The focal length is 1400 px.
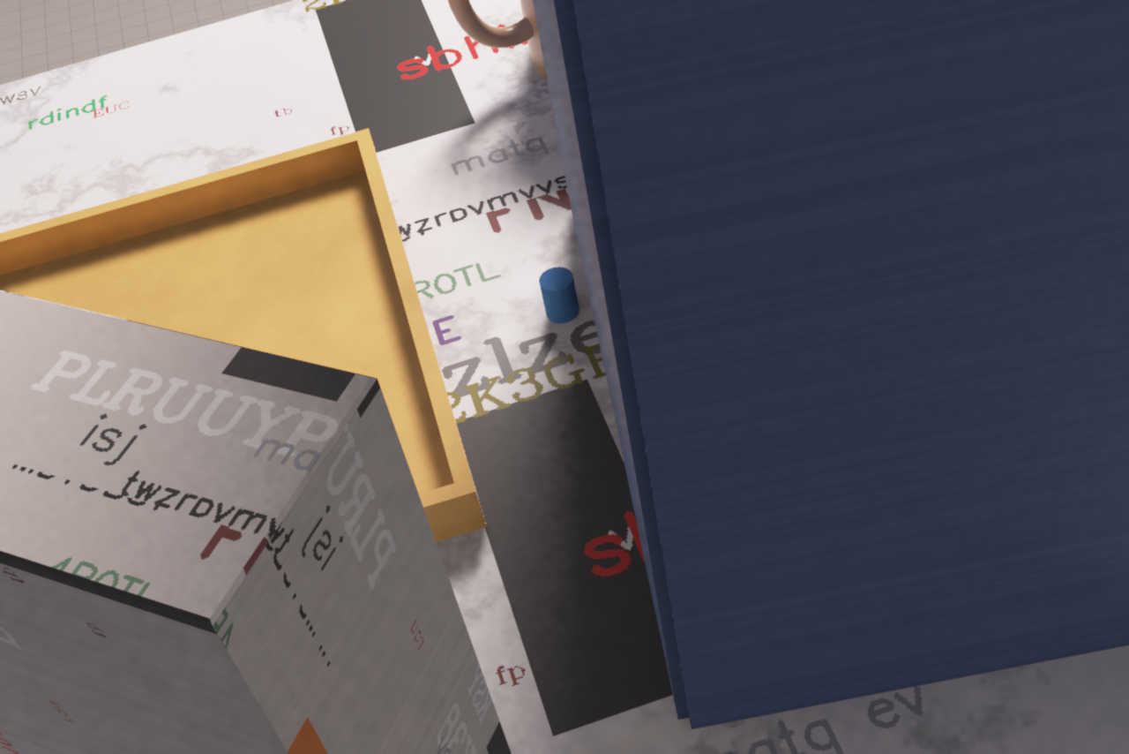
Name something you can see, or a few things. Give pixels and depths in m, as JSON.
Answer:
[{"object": "cap", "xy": [559, 295], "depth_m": 0.564}]

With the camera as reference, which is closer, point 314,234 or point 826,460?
point 826,460

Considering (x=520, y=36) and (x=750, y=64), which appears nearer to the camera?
(x=750, y=64)

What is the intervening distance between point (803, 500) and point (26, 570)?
19.5 cm

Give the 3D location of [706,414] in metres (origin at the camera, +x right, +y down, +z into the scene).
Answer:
(0.034, 0.009, 0.337)

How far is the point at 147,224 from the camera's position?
650 mm

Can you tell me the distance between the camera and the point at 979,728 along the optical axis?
0.429 meters

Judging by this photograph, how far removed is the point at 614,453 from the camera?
525 mm

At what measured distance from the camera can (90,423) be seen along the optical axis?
27.3 cm

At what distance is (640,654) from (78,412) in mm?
239

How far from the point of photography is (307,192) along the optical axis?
65.6 cm

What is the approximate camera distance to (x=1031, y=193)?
0.299 meters

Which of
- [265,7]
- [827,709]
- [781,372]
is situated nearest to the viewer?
[781,372]

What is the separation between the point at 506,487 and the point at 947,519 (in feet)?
0.619

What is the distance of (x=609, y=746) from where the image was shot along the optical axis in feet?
1.454

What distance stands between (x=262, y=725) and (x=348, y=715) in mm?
29

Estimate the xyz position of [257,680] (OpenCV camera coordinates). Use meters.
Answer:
(-0.056, 0.055, 0.253)

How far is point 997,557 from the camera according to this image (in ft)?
1.300
